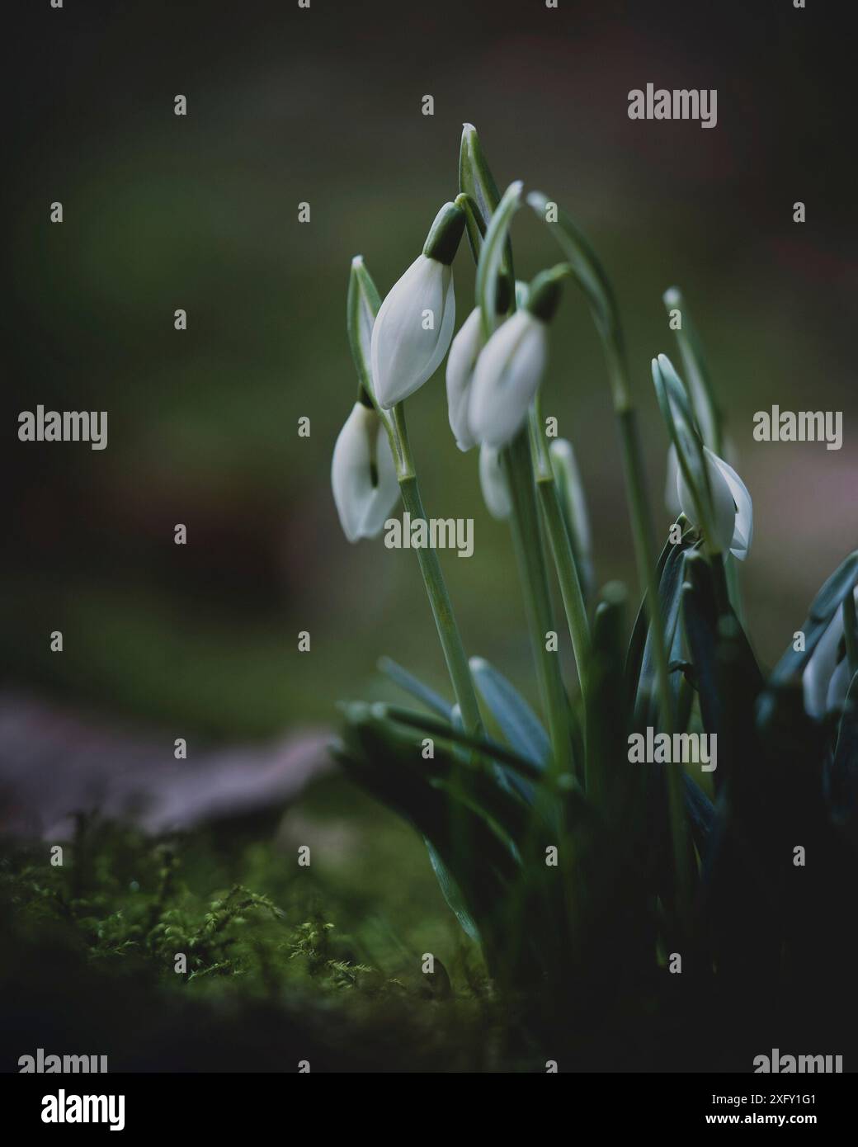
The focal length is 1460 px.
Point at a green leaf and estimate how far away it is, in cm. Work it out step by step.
Position in the image: (607, 699)
Edge pixels: (602, 804), (611, 582)
Size in pixels = √((611 - 602)² + (804 - 582)²) = 222 px
Actual size ≈ 2.8 cm
Depth = focal length × actual size / size in pixels = 1460 × 2.8 / 222 = 18.4 cm
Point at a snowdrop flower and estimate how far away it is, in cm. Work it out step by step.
Position in the image: (417, 315)
Edge pixels: (384, 408), (453, 203)
Size in pixels = √((453 - 384)² + (408 - 203)²) = 216 px
Actual size ≈ 2.8 cm
Depth = focal length × actual size / size in pixels = 1460 × 2.8 / 216 = 18.9 cm
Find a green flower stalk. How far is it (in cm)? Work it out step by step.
Position in the image: (405, 462)
Edge pixels: (359, 261), (469, 729)
Size in pixels = √((469 - 359)² + (729 - 261)²) = 481 px
Actual size ≈ 6.6 cm
Depth = focal length × actual size / size in pixels = 1460 × 6.6 / 481 = 20.0 cm
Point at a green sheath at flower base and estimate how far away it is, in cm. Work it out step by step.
Position in the image: (361, 320)
Edge pixels: (359, 255), (359, 398)
Size in pixels = 398 - 255 = 143 px
Actual size ≈ 2.0 cm
Depth = focal length × actual size / size in pixels = 1460 × 2.0 / 143 = 20.4 cm
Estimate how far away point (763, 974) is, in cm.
18.9
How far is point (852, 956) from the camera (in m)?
0.188
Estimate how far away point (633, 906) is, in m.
0.186
